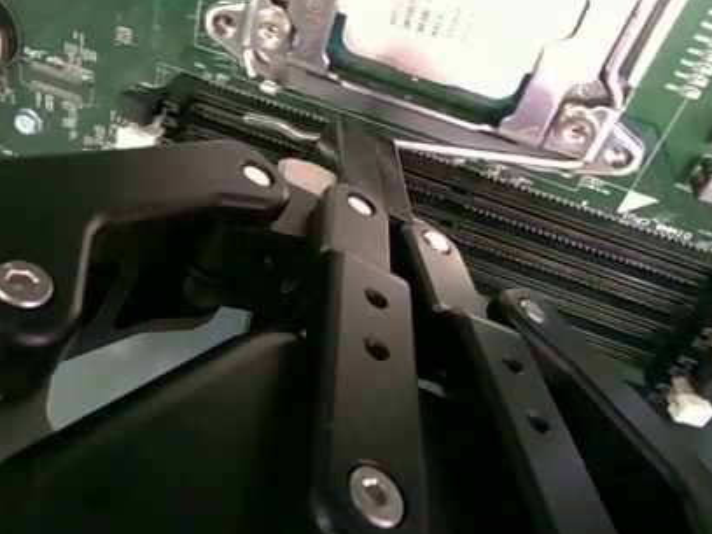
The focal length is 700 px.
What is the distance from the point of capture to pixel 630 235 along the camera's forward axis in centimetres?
17.0

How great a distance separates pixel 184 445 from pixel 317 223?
0.053 m

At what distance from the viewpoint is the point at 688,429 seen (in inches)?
7.61

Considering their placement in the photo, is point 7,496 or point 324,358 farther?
point 324,358

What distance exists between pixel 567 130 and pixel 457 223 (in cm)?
3.7

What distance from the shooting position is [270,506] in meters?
0.069

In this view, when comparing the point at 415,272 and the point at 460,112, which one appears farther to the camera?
the point at 460,112

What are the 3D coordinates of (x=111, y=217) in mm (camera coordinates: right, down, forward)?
(-31, -6, 87)

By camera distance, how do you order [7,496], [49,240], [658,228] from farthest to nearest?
[658,228] > [49,240] > [7,496]

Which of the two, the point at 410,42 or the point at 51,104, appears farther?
the point at 51,104

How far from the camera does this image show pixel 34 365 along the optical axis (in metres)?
0.071

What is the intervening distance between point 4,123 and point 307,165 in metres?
0.109

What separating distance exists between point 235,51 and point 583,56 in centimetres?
7.8

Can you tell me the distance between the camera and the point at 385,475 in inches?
2.75

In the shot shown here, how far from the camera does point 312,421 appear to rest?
73mm

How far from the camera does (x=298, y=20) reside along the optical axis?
0.477 feet

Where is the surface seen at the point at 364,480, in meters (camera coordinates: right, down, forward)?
(0.001, 0.020, 0.068)

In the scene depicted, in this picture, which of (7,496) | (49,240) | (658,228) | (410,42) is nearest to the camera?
(7,496)

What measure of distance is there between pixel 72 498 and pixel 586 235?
139 mm

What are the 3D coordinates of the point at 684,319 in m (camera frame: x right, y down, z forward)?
(0.080, 0.012, 0.175)

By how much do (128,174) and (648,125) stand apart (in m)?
0.112

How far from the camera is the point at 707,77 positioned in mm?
143

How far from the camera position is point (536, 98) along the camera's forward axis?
146mm
